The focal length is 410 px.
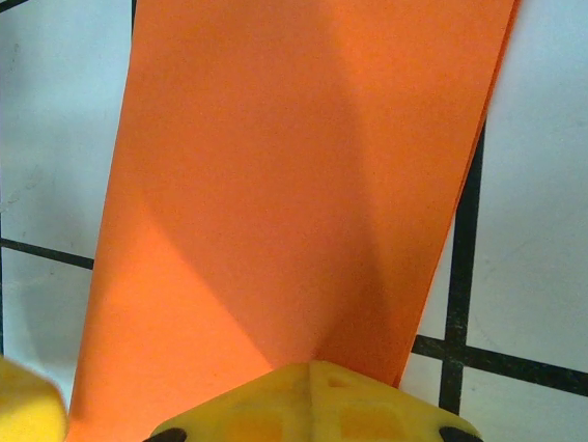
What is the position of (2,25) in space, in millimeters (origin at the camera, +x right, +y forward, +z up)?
(-123, 177, 82)

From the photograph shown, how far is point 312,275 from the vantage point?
91 mm

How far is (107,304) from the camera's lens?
13.7 cm

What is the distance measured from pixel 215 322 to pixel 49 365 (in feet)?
0.338

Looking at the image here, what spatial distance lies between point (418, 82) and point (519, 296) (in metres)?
0.043

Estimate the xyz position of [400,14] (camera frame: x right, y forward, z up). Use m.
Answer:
(0.021, 0.079, 0.040)

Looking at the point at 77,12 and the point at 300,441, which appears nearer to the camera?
the point at 300,441

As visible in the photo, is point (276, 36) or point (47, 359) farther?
point (47, 359)

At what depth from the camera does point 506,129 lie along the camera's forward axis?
0.070m

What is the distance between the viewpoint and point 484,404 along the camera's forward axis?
0.240ft

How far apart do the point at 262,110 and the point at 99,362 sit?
10.6 centimetres

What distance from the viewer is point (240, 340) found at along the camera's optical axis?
0.104 m

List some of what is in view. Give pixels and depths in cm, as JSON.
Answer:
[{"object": "paper", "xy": [302, 167], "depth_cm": 9.2}]

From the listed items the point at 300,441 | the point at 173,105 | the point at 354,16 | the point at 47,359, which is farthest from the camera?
the point at 47,359

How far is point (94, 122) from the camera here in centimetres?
14.1

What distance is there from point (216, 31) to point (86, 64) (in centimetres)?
6.5

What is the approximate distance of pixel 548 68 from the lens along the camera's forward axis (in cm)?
6.7

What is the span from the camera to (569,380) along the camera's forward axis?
6.6 centimetres
